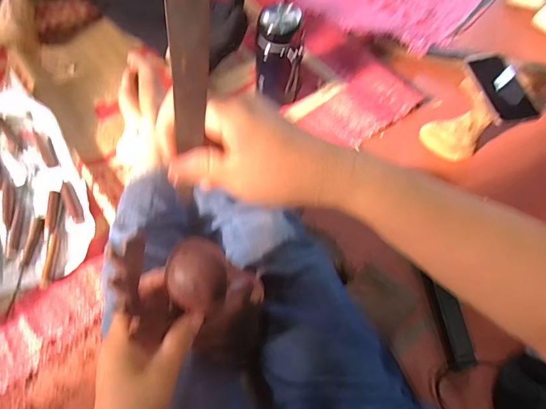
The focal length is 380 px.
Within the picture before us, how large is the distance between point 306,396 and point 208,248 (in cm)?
25.2

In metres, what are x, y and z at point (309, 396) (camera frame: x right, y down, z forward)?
(0.041, 0.219, 0.449)

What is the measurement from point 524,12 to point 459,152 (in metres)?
0.470

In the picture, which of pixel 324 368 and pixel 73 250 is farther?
pixel 73 250

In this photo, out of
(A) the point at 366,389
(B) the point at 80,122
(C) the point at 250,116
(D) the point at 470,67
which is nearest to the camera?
(C) the point at 250,116

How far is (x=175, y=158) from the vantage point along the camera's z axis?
0.829 feet

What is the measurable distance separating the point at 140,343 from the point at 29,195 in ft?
2.011

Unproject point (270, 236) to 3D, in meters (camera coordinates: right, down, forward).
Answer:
(-0.004, 0.042, 0.512)

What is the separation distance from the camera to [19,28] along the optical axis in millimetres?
842

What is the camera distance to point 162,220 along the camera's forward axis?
1.863ft

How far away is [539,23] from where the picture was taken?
94.8cm

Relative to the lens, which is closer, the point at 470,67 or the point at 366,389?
the point at 366,389

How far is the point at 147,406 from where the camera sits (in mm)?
278

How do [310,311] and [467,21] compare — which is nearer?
[310,311]

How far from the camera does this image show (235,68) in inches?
37.14

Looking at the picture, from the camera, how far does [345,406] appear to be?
42.8cm

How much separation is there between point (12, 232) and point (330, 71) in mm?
762

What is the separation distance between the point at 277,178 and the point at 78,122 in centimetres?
74.3

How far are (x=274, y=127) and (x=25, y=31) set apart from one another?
92.2 cm

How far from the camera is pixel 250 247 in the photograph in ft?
1.691

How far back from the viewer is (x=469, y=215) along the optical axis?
0.248 meters

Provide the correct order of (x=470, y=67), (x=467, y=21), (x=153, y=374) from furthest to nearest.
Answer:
(x=467, y=21) → (x=470, y=67) → (x=153, y=374)

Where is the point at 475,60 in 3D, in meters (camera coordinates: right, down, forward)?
(0.358, -0.256, 0.691)
